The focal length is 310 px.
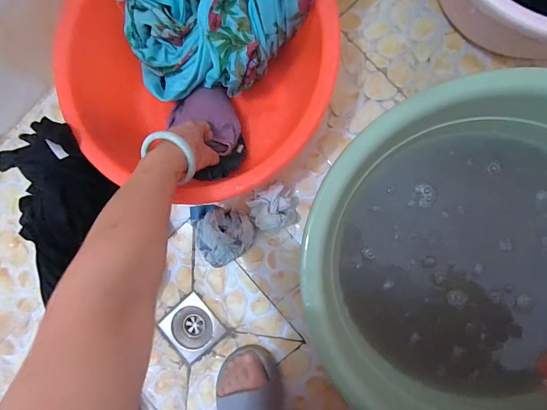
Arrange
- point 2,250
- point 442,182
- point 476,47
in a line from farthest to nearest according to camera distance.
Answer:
point 2,250 → point 476,47 → point 442,182

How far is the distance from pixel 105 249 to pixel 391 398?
37.2 cm

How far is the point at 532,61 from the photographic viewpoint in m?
0.469

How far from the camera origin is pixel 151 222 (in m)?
0.298

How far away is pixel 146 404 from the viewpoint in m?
0.553

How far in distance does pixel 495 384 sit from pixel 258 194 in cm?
42.0

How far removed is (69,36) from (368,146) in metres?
0.441

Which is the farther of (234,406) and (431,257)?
(234,406)

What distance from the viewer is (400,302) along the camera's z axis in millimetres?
436

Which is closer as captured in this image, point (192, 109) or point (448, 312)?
point (448, 312)

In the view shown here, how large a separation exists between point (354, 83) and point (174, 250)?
42.9 cm

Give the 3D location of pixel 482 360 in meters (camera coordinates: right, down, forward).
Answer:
(0.283, 0.210, 0.418)

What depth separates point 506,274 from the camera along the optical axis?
0.416 meters

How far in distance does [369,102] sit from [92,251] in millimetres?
457

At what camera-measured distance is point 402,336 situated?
43.4cm

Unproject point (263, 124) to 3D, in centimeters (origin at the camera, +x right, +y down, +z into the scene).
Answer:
(-1.8, -14.0, 53.9)

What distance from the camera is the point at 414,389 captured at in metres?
0.405

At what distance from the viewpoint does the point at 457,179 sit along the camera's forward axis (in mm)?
424

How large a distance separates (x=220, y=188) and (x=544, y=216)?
0.431 m

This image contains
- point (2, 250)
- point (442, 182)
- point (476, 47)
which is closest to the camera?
point (442, 182)

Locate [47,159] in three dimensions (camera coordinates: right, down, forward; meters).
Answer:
(-0.303, -0.061, 0.419)

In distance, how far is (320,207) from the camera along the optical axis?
0.371 m

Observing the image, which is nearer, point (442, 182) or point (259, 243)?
point (442, 182)
